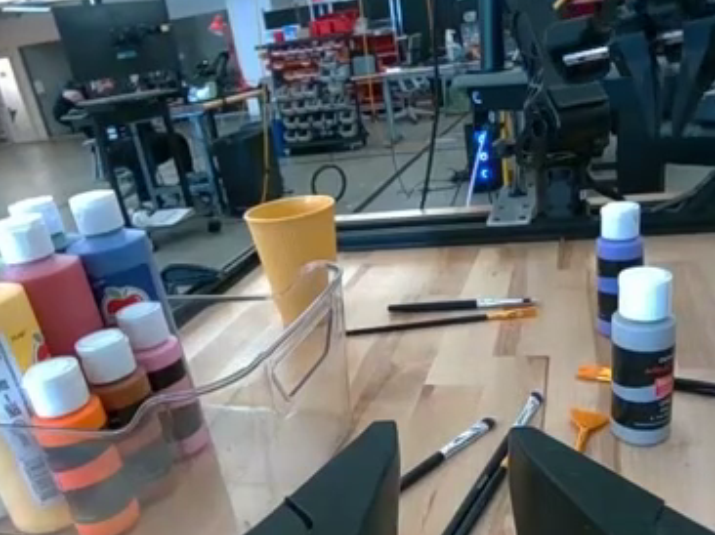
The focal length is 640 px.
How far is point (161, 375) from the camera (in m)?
0.384
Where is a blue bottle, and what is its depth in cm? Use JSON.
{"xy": [110, 248], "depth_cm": 38.1}
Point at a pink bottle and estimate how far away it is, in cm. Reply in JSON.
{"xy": [42, 268], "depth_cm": 35.4}
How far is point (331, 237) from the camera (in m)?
0.577
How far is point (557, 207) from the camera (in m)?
0.696
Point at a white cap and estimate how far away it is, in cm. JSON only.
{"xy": [645, 284], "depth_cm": 32.8}
